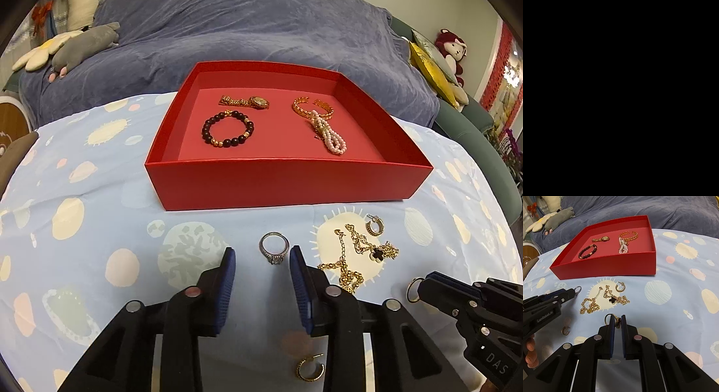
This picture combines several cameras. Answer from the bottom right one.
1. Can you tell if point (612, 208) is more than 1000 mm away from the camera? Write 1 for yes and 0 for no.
0
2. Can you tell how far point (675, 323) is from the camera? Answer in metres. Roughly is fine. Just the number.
0.13
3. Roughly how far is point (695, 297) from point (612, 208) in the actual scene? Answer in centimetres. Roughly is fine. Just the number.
92
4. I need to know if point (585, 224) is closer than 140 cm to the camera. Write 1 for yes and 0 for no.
1
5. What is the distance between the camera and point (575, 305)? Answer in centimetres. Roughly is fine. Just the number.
18
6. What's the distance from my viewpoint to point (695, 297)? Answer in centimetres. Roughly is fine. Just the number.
14
